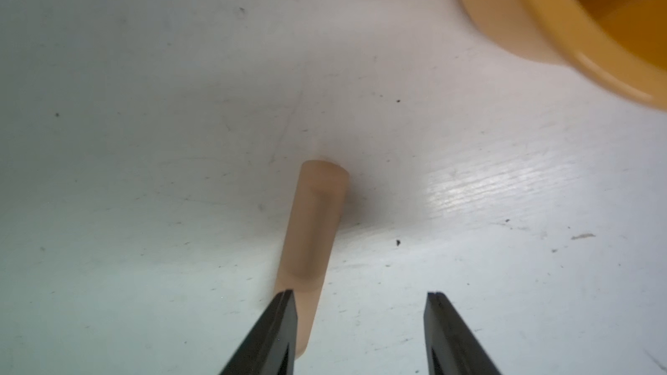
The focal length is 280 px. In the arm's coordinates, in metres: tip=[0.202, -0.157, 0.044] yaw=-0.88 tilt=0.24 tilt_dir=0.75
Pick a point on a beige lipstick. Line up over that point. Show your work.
Beige lipstick: at (315, 231)
Where the gripper would land: (370, 244)
Offset right in the image ~ -0.024 m
Offset up in the image ~ 0.009 m
Image right, in the arm's axes = (cos(yaw), sin(yaw)) = (cos(-0.88), sin(-0.88)) = (0.637, -0.771)
Image up, in the arm's axes = (-sin(yaw), cos(yaw)) = (0.771, 0.637)
Move = offset right * image right + offset up * image up = -0.024 * (0.637, -0.771) + 0.009 * (0.771, 0.637) = (-0.008, 0.024) m
Target = tip + move = (0.202, -0.157) + (-0.008, 0.024) = (0.194, -0.133) m
Distance to move = sqrt((-0.008)**2 + 0.024**2) = 0.025 m
Lined up before moving (within 0.02 m)? 0.025 >= 0.02, so no
